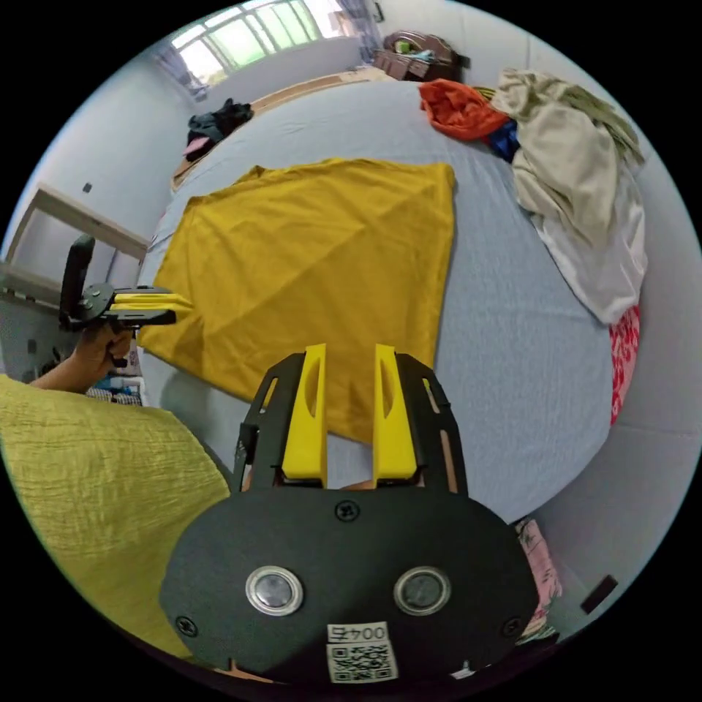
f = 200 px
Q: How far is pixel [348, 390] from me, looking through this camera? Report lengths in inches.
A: about 10 in
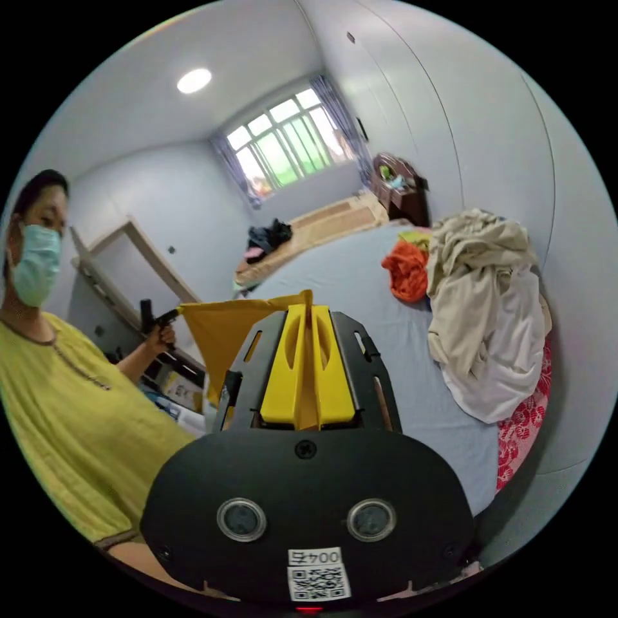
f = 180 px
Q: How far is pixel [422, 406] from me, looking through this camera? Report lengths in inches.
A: about 16 in
